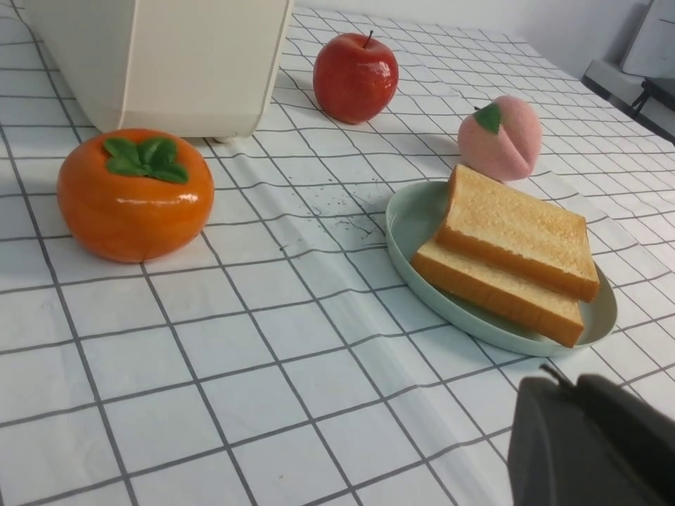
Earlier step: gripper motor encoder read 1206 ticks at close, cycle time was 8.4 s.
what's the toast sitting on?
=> The toast is on a plate.
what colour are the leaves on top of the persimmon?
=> green
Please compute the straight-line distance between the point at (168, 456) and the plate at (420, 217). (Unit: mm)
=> 299 mm
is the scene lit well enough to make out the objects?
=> Yes, it's brightly lit and the main objects are easy to make out.
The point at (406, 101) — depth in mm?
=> 717 mm
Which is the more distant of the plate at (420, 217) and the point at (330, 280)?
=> The plate at (420, 217)
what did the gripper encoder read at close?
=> 1206 ticks
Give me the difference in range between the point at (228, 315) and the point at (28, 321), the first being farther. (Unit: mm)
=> 51 mm
